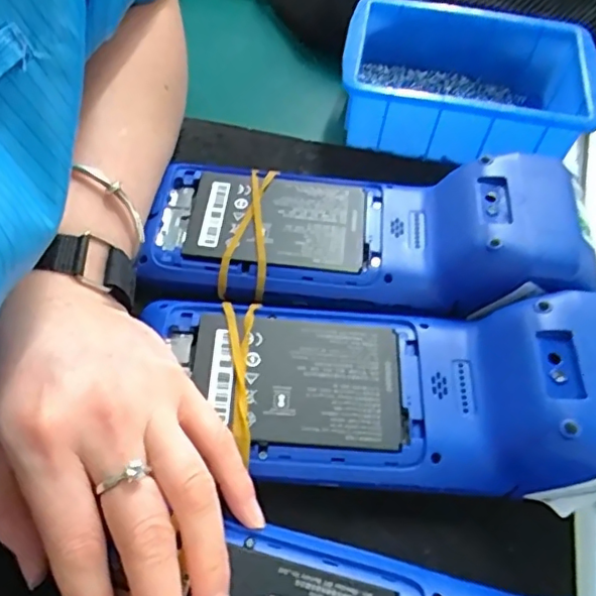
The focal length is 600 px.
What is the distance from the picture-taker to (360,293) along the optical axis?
29.2 centimetres

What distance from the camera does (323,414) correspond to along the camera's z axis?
249mm

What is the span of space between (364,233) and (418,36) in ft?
0.537

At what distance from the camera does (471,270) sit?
0.915ft

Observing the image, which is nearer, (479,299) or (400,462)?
(400,462)

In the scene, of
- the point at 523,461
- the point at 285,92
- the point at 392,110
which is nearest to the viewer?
the point at 523,461

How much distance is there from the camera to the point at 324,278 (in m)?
0.293

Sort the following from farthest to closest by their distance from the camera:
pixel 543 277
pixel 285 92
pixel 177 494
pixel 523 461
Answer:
pixel 285 92, pixel 543 277, pixel 523 461, pixel 177 494

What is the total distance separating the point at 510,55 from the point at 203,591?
0.356m

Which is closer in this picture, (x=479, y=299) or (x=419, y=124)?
(x=479, y=299)

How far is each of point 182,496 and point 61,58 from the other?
0.502 feet

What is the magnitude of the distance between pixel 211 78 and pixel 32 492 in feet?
1.183

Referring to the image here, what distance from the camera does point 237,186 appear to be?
0.321 meters

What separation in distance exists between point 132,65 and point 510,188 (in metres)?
0.200

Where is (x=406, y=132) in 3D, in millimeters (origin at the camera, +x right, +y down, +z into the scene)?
(64, -98, 357)

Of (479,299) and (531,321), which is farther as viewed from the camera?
(479,299)

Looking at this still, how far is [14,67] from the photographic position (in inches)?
7.52

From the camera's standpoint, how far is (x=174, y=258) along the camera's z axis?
295mm

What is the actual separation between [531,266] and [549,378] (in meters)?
0.055

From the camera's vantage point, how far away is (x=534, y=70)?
0.382m

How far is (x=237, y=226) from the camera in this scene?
304 mm

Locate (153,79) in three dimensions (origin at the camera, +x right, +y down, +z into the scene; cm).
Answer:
(-7.7, -11.6, 31.6)

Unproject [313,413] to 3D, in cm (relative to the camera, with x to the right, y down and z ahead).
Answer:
(0.6, 4.8, 25.0)
